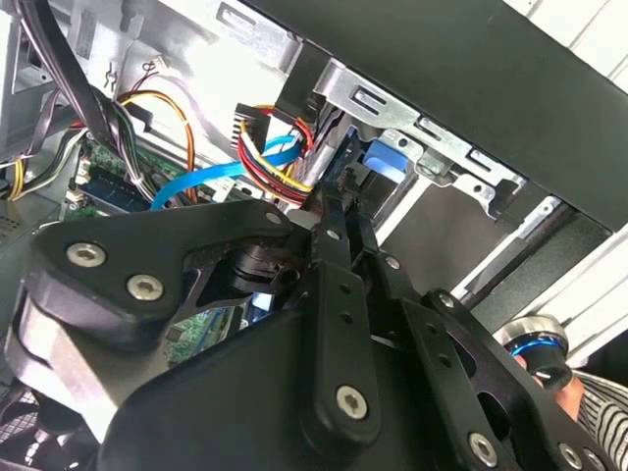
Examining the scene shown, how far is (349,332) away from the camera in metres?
0.077

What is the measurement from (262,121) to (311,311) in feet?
0.336

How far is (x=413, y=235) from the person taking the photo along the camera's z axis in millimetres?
281

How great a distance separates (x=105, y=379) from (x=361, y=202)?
0.383 ft

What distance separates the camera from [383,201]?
0.541 ft

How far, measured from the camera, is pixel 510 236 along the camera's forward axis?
153 millimetres

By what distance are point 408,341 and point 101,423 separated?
0.063 m

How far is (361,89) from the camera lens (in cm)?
12.5

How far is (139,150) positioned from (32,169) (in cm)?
10.1

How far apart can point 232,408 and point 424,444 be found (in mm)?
36

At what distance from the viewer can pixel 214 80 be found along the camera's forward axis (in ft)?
0.946

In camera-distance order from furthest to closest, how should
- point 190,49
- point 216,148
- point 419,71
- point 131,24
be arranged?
point 216,148 → point 190,49 → point 131,24 → point 419,71

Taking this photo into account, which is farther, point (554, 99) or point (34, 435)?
point (34, 435)

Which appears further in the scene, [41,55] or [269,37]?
[41,55]

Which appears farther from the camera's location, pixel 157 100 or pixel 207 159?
pixel 207 159

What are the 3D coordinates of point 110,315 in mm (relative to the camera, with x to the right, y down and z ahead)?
(-33, 13, 63)

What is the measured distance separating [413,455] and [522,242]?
11.3cm

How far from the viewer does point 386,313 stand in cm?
10.7

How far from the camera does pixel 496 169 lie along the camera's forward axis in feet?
0.449

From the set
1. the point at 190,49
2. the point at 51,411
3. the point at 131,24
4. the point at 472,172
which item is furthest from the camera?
the point at 51,411

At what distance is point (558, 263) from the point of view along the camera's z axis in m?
0.150

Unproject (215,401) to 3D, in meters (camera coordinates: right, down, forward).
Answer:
(-0.015, 0.026, 0.060)

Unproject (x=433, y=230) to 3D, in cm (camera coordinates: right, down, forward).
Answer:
(7.9, -0.2, 25.5)
